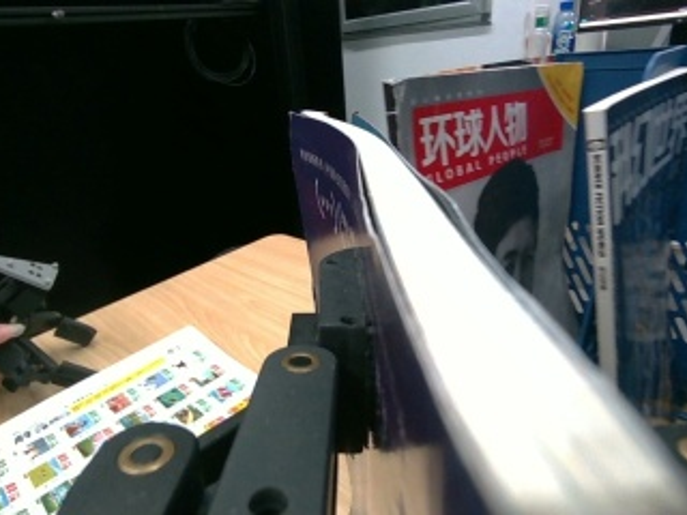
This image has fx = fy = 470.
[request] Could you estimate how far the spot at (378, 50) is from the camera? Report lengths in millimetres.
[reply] 1719 mm
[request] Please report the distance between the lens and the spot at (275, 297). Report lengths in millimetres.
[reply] 615 mm
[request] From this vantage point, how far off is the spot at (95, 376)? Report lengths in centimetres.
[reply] 45.3 cm
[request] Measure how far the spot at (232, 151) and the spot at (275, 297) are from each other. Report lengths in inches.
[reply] 49.8 in
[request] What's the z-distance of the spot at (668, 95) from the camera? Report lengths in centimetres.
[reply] 27.0 cm
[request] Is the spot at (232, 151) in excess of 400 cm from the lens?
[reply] Nope
